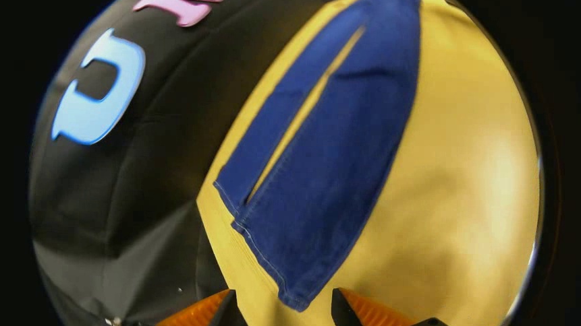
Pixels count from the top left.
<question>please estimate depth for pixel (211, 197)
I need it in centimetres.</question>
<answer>About 50.0 centimetres</answer>
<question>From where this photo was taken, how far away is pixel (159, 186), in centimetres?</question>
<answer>About 50.3 centimetres</answer>
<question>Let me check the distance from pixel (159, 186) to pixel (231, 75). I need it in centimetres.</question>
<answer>About 39.1 centimetres</answer>
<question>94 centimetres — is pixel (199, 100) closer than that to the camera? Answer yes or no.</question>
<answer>Yes</answer>
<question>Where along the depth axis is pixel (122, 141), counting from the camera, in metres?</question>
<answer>About 0.393 metres</answer>
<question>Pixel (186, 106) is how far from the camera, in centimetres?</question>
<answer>About 49.1 centimetres</answer>
